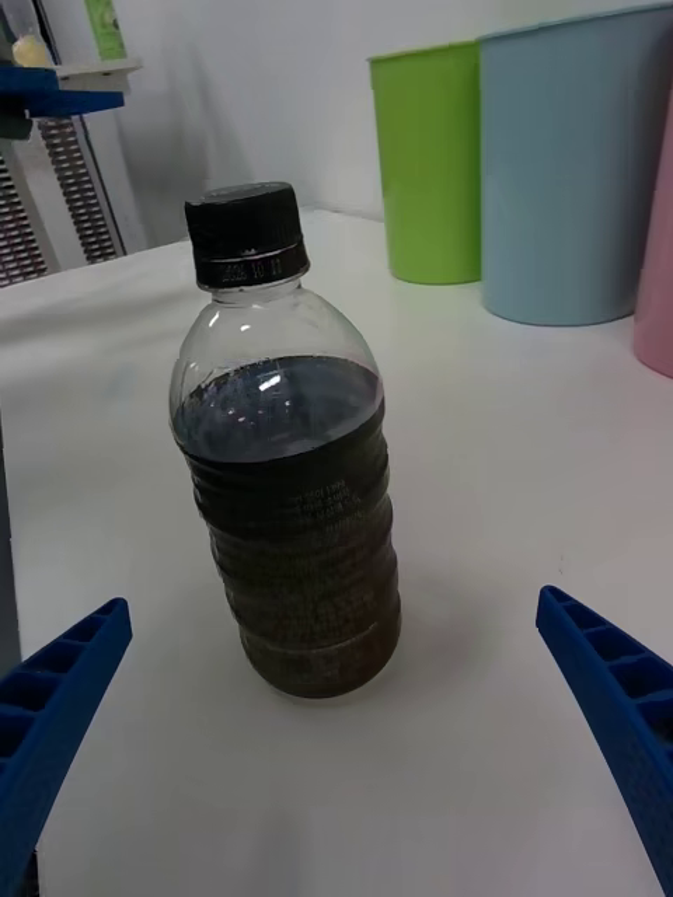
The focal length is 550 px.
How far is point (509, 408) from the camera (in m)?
0.39
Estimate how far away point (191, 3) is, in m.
1.23
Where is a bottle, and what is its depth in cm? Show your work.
Location: (289, 477)
Opposite edges: (191, 472), (384, 409)
Apparent span = √((384 - 191)² + (472 - 409)²) = 203 px
Real span ≈ 6.2 cm
Distance = focal length · real span / apparent span = 550 · 6.2 / 203 = 16.8 cm
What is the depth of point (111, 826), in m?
0.19
